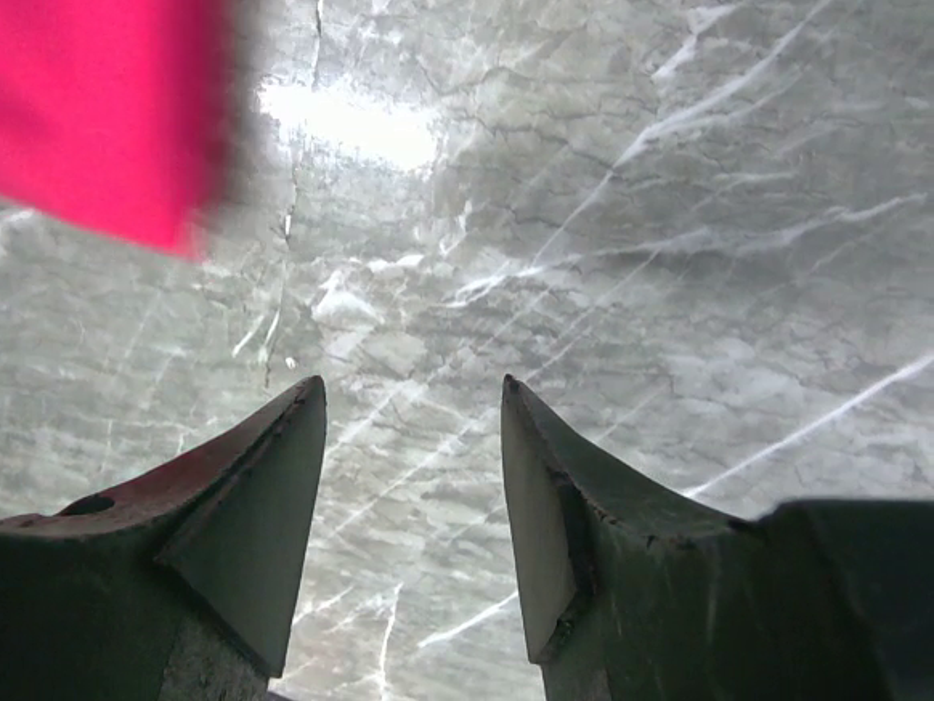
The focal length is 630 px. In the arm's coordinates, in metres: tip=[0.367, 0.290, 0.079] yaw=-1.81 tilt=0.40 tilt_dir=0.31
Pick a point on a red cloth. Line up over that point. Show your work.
Red cloth: at (64, 52)
Spot straight below the gripper: (459, 278)
Gap right in the picture ~ -0.113 m
Gap up in the picture ~ 0.066 m
Picture right, in the arm's axes = (cos(yaw), sin(yaw)) = (cos(-1.81), sin(-1.81)) = (-0.237, -0.972)
Picture up, in the arm's axes = (-sin(yaw), cos(yaw)) = (0.972, -0.237)
Move = gap right * picture right + gap up * picture up = -0.113 * (-0.237, -0.972) + 0.066 * (0.972, -0.237) = (0.091, 0.094) m
Goal = tip + move = (0.367, 0.290) + (0.091, 0.094) = (0.458, 0.384) m
Length of the move = sqrt(0.091**2 + 0.094**2) = 0.131 m
Lined up before the move (within 0.02 m)? 0.131 >= 0.02, so no
